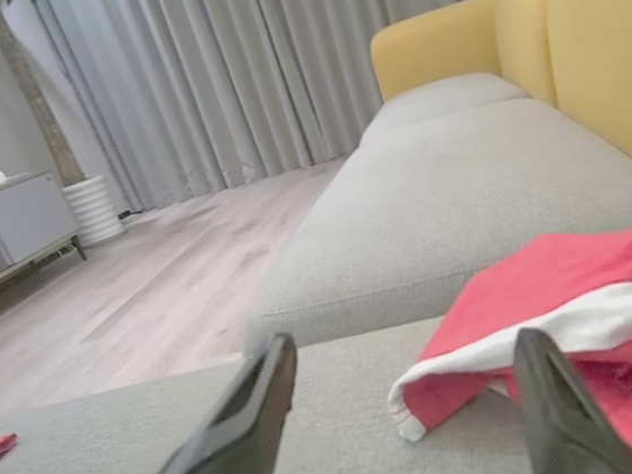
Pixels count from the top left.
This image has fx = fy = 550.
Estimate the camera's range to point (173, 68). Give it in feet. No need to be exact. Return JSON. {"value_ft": 12}
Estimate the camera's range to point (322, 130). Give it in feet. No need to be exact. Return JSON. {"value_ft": 12}
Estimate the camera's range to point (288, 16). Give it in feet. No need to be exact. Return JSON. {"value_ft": 12}
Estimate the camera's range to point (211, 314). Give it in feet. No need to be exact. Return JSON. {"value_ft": 6}
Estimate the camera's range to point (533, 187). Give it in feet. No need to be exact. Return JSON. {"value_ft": 2}
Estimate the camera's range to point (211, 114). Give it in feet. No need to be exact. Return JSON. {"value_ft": 13}
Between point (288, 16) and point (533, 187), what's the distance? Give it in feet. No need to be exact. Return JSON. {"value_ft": 10}
